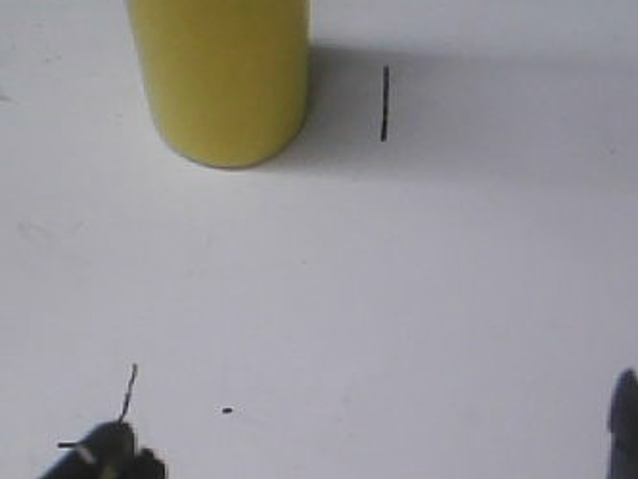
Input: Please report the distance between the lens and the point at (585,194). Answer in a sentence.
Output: From the look of it, the point at (585,194) is 37.1 cm from the camera.
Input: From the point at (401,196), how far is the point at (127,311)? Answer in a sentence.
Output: The Euclidean distance from the point at (401,196) to the point at (127,311) measures 11.2 cm.
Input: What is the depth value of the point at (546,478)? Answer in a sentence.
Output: The point at (546,478) appears at a camera distance of 31.7 cm.
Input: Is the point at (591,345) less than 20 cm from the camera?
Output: No.
